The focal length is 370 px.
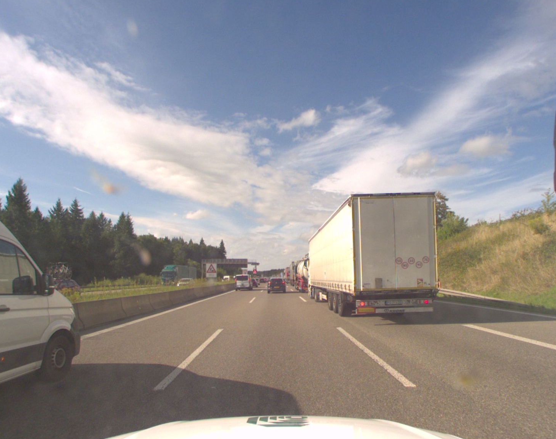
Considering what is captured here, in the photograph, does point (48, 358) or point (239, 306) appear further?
point (239, 306)

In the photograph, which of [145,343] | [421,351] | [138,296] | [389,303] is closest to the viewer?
[421,351]

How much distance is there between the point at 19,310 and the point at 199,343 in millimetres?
4334

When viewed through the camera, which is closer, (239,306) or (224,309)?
(224,309)

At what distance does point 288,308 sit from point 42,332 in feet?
44.4

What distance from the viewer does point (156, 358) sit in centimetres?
677

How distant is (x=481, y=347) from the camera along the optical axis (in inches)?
290

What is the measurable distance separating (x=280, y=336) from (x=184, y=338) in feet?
8.08

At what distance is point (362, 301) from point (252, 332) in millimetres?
3640

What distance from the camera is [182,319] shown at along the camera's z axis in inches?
543

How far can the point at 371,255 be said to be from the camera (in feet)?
36.9

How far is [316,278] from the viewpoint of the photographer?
2096cm

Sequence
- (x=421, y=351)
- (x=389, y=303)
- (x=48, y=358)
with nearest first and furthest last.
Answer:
(x=48, y=358)
(x=421, y=351)
(x=389, y=303)

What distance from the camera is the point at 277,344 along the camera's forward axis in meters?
8.11

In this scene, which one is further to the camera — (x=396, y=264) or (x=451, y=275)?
(x=451, y=275)

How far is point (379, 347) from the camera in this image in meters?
7.58

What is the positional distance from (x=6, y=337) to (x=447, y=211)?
56783mm

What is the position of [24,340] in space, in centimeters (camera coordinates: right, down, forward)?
(-338, 159, 473)

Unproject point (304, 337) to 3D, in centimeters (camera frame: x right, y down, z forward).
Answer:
(69, 294, 908)

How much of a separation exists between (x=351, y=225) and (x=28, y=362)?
8779 millimetres

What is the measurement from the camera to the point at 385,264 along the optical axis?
36.7 feet

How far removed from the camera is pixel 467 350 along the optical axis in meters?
7.14

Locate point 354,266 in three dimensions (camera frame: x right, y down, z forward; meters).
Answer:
(2.35, 1.41, 11.17)
